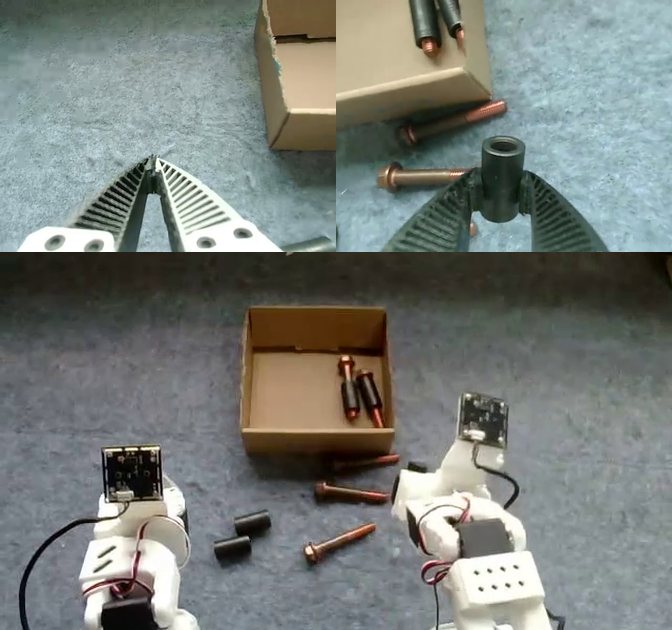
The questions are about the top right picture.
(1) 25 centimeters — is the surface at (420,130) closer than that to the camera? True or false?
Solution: true
